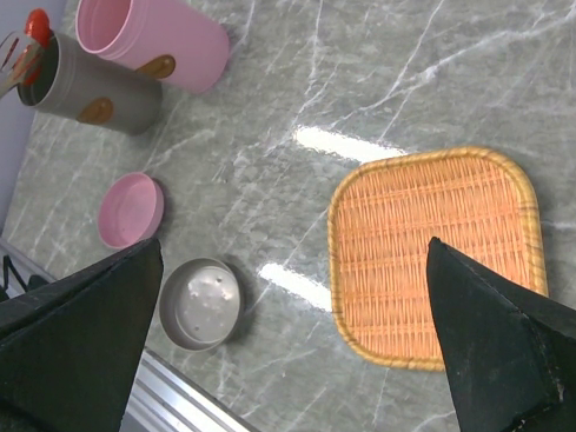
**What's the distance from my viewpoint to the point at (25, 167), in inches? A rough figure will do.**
I'd say 35 inches.

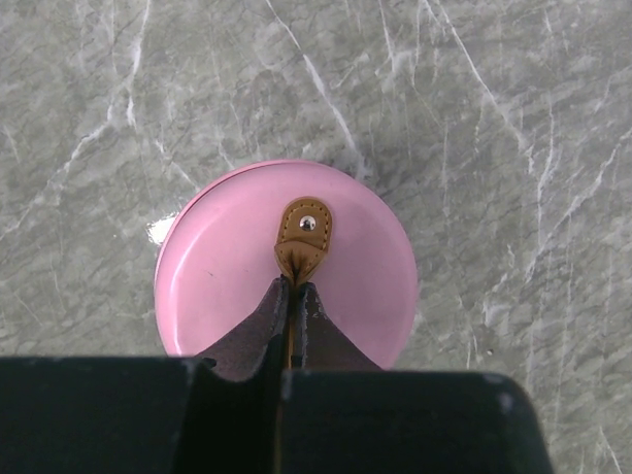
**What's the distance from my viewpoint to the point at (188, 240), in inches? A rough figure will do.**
I'd say 6 inches.

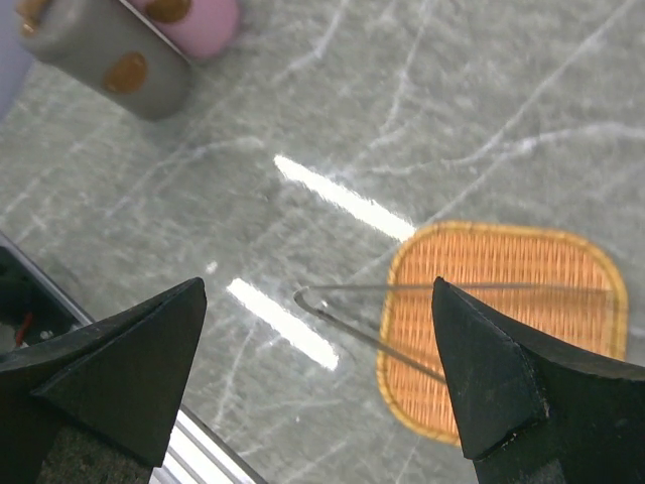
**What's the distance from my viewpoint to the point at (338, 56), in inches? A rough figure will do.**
I'd say 19 inches.

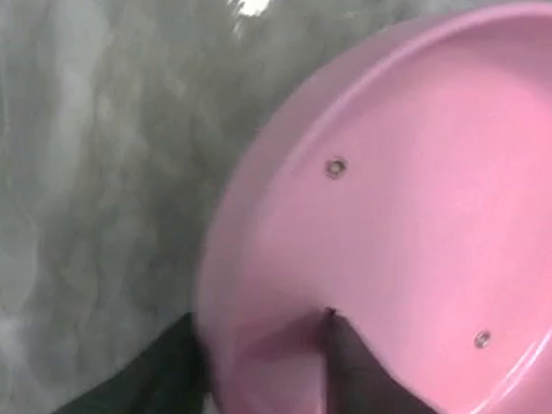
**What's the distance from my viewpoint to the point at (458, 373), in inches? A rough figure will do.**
I'd say 7 inches.

